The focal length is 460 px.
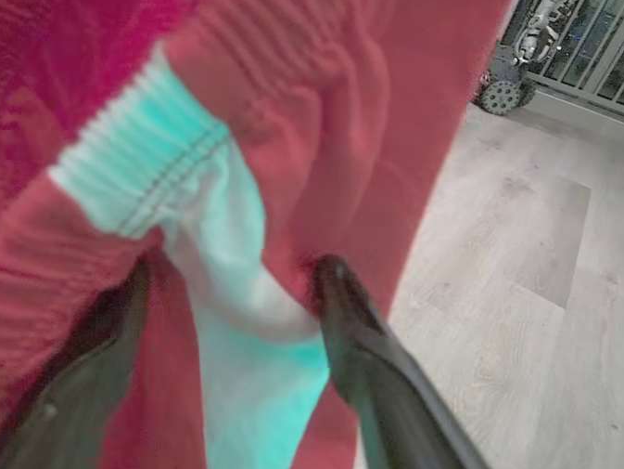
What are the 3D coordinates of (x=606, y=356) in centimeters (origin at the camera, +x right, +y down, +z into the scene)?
(64.1, 26.4, 116.6)

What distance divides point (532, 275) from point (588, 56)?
285.4 cm

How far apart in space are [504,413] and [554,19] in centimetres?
289.2

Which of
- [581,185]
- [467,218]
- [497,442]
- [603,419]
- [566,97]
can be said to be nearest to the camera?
[497,442]

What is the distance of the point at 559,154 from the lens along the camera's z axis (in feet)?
8.571

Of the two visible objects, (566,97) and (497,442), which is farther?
(566,97)

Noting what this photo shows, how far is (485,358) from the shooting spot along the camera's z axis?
3.329 ft

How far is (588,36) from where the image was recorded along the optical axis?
3.478m

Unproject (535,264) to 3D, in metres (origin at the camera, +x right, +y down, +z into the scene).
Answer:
(0.618, 0.079, 1.444)

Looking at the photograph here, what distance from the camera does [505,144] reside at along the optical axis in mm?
2477

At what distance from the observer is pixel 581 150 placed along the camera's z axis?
2832mm

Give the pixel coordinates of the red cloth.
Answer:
(340,48)

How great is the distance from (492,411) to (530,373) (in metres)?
0.172

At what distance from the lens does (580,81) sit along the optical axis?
3.569 m

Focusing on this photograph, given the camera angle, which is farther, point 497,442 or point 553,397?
point 553,397

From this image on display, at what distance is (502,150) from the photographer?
7.755 feet

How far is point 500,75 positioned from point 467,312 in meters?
2.341

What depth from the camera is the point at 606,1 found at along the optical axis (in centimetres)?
334.5
